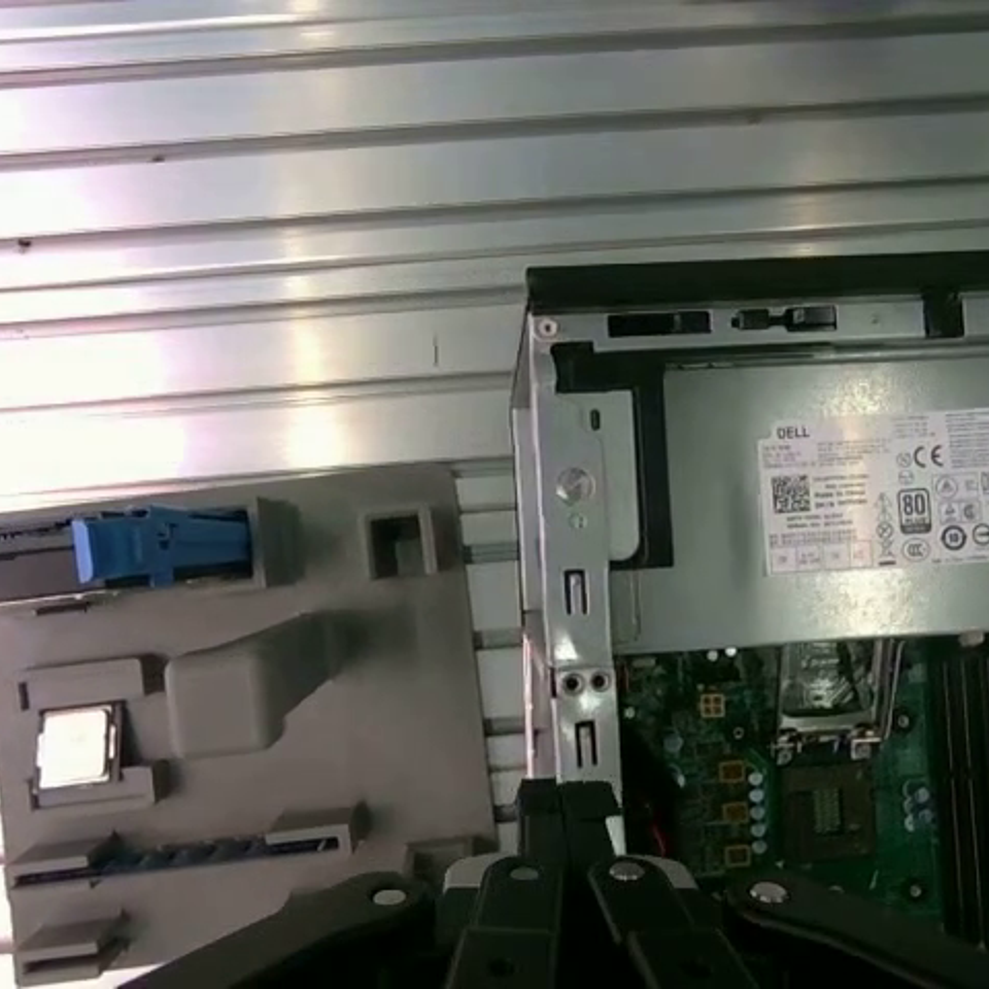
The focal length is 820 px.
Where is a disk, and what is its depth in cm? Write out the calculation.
Location: (153, 547)
Endpoints: (161, 507), (161, 586)
Apparent size = 586 - 507 = 79 px
Physical size ~ 2.4 cm
Depth = focal length * physical size / apparent size = 820 * 2.4 / 79 = 24.9 cm
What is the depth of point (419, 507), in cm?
33.5
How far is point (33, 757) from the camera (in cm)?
36.0
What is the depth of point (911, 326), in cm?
21.5
